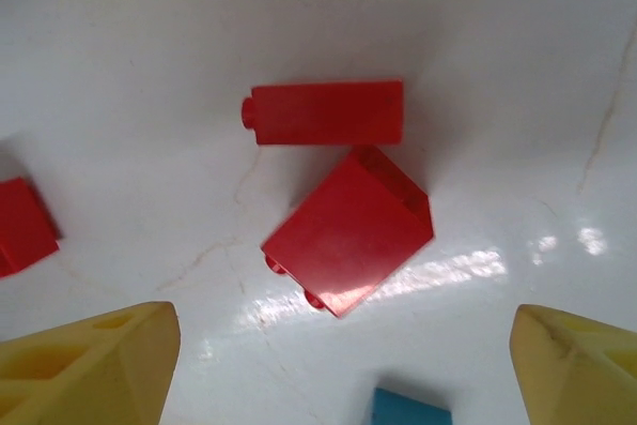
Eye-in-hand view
[request] If you sort the red studded plastic brick at 27,232 and the red lego at 364,222 by x ascending, which is at index 0, the red studded plastic brick at 27,232 or the red lego at 364,222?
[reply] the red studded plastic brick
[request] To put a marker next to the red studded plastic brick at 27,232 on the side nearest the red lego at 364,222, should it go on the left or right of the red studded plastic brick at 27,232 in the photo?
[reply] right
